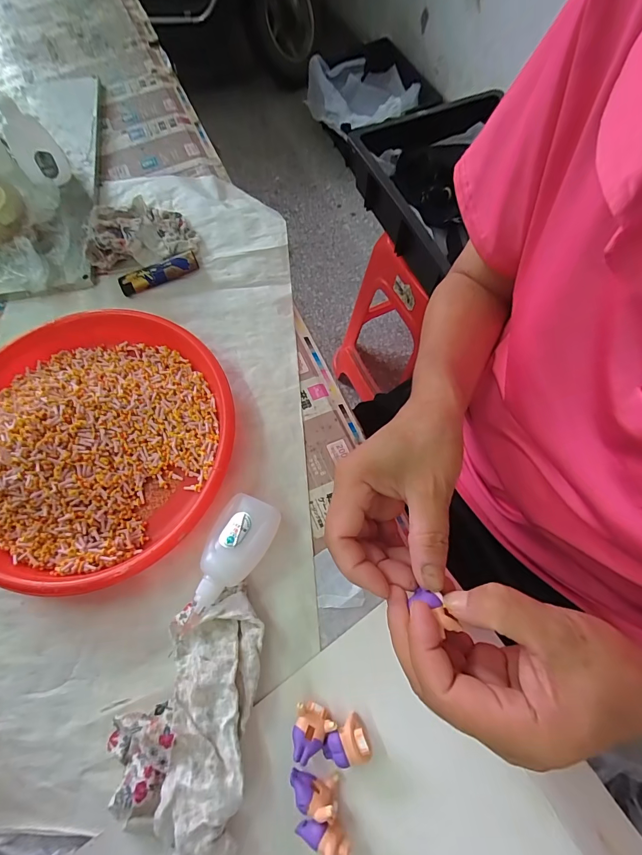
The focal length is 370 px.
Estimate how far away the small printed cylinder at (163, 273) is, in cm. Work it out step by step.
Endpoints: (120, 288), (197, 259)
Physical size ≈ 8.4 cm
Apparent size = √((197 - 120)² + (288 - 259)²) = 82 px
Depth = focal length · physical size / apparent size = 370 · 8.4 / 82 = 37.9 cm
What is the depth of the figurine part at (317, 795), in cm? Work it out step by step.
Endpoints: (293, 767), (333, 819)
Physical size ≈ 4.0 cm
Apparent size = √((333 - 293)² + (819 - 767)²) = 66 px
Depth = focal length · physical size / apparent size = 370 · 4.0 / 66 = 22.4 cm
